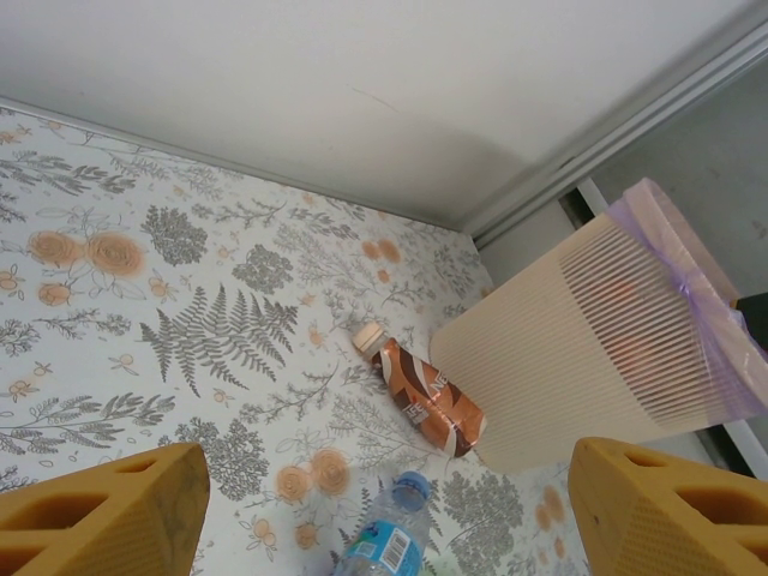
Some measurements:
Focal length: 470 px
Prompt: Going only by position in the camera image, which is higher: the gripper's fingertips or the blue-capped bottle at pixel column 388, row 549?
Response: In the camera image, the gripper's fingertips appear higher than the blue-capped bottle at pixel column 388, row 549.

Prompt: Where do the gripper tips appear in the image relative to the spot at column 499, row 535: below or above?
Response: The gripper tips appear above the spot at column 499, row 535 in the image.

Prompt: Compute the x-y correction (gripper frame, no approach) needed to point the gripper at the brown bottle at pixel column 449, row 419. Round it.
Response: Move 7 cm right and 25 cm down.

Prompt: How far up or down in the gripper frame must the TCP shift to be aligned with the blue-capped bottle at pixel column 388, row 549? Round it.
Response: 23 cm down.

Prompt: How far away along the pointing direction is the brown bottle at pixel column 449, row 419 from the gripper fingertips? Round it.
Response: Roughly 30 cm.

